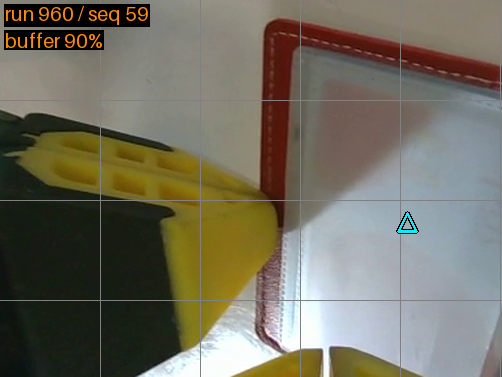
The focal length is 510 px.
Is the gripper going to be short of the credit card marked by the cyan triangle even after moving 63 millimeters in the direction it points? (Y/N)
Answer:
N.
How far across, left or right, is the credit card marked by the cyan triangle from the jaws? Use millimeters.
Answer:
Right: 17 millimeters.
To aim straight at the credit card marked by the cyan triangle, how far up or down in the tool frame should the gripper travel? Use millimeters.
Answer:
Up: 16 millimeters.
